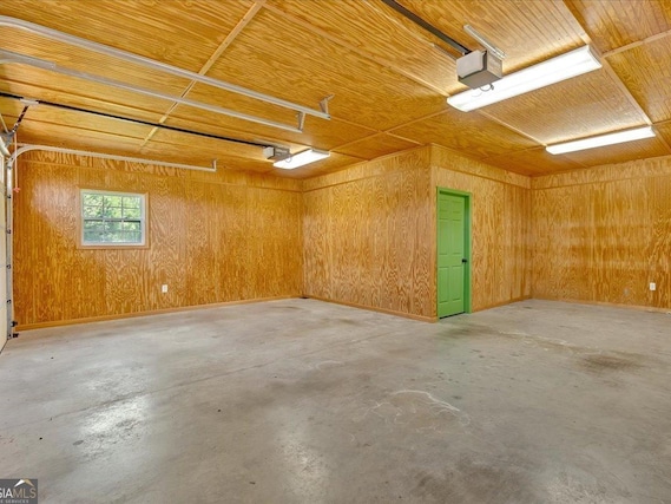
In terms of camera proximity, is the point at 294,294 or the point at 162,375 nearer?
the point at 162,375

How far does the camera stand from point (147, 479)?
183 cm

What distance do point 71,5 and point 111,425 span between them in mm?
2806

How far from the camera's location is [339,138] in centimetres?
509

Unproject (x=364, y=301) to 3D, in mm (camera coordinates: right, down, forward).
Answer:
(569, 949, 6571)

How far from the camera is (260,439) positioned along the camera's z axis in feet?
7.19

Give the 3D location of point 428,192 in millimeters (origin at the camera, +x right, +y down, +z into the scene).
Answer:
(1487, -939, 5447)

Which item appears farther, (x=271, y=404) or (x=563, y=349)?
(x=563, y=349)

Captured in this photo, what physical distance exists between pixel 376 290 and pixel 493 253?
8.17 ft

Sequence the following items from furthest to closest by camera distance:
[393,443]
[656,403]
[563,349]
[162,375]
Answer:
[563,349] > [162,375] > [656,403] > [393,443]

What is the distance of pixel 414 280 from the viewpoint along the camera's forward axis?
564cm

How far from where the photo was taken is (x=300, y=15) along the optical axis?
236 centimetres

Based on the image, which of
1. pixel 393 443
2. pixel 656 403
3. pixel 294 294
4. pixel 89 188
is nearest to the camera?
pixel 393 443

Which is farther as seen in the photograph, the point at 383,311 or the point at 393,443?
the point at 383,311

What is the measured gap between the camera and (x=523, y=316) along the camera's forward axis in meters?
5.80

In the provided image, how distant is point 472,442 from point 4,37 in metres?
4.40

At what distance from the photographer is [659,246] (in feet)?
19.9

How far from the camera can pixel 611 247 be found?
21.7 feet

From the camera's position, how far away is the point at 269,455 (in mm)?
2028

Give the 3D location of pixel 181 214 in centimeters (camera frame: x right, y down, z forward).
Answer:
(-293, -72, 656)

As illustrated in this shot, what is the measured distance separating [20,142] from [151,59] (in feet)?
12.4

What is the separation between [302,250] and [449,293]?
147 inches

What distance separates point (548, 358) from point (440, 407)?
187cm
